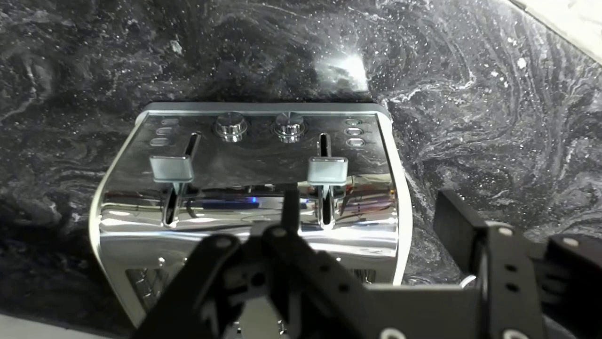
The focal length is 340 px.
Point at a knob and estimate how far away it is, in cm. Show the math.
Position in the image: (289, 126)
Edge pixels: (274, 124), (304, 124)
Apparent span = 304 - 274 = 30 px
Physical span ≈ 2.8 cm
Depth = focal length · physical span / apparent span = 340 · 2.8 / 30 = 31.7 cm
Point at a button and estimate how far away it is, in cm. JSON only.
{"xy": [356, 141], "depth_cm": 32.8}
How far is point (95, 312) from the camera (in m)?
0.503
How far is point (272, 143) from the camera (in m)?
0.323
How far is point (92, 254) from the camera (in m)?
0.539
